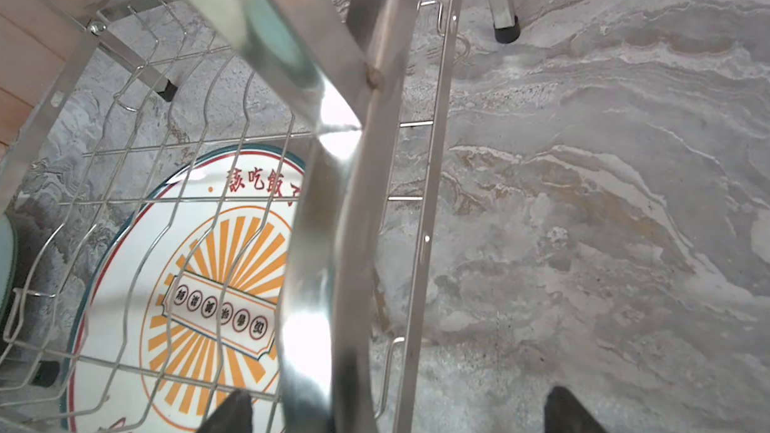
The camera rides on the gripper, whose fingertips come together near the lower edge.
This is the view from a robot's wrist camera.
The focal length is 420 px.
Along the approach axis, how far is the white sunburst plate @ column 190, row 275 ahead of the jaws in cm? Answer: 16.7 cm
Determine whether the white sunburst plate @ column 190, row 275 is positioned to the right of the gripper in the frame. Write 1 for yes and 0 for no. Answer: 0
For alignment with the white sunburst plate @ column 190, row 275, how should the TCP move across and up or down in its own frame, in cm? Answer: 14.8 cm left, then 10.0 cm down
